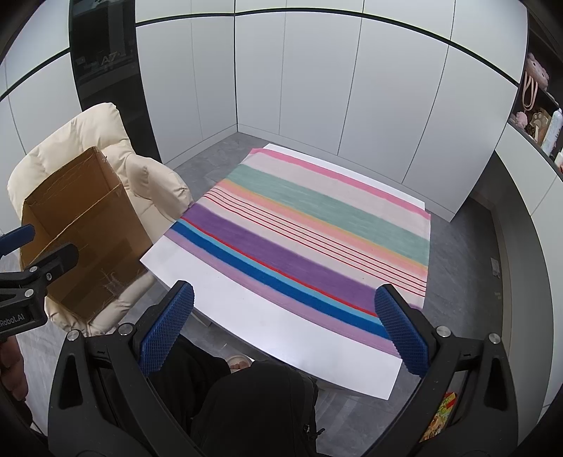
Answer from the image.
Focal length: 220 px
Does the spot at column 362, row 124 appear closer to the camera than the spot at column 298, row 261 in this picture? Write 1 for yes and 0 for no.
0
Could you tell me how far apart the spot at column 227, row 72 and the spot at column 409, row 163 really are, in mm? Answer in a sentence.
The segment joining the spot at column 227, row 72 and the spot at column 409, row 163 has a length of 1378 millimeters.
How far into the scene is the spot at column 250, row 68, counting from the camera, in mm? Answer in a sentence.
In this image, the depth of the spot at column 250, row 68 is roughly 1232 millimeters.
Please tell me the depth of the spot at column 227, row 72 as seen from the camera. Give it in mm. Answer in a sentence.
The spot at column 227, row 72 is at a depth of 1260 millimeters.
The spot at column 409, row 163 is how far from the camera, in mm? Answer in a sentence.
The depth of the spot at column 409, row 163 is 1091 millimeters.
